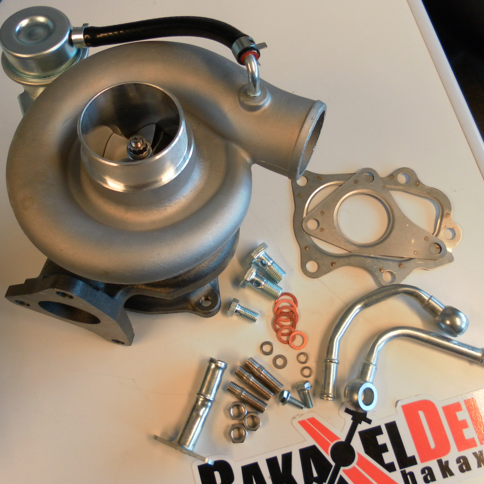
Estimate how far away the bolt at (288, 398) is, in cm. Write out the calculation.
Opposite edges: (281, 390), (303, 408)
Real size ≈ 2.3 cm
Apparent size = √((303 − 281)² + (408 − 390)²) = 28 px
Focal length ≈ 520 px
Depth = focal length × real size ÷ apparent size = 520 × 2.3 ÷ 28 = 42.7 cm
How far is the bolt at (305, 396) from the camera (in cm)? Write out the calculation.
Opposite edges: (301, 381), (311, 408)
Real size ≈ 2.3 cm
Apparent size = √((311 − 301)² + (408 − 381)²) = 29 px
Depth = focal length × real size ÷ apparent size = 520 × 2.3 ÷ 29 = 41.2 cm
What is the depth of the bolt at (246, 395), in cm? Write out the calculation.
Opposite edges: (228, 385), (265, 409)
Real size ≈ 3.6 cm
Apparent size = √((265 − 228)² + (409 − 385)²) = 44 px
Depth = focal length × real size ÷ apparent size = 520 × 3.6 ÷ 44 = 42.5 cm
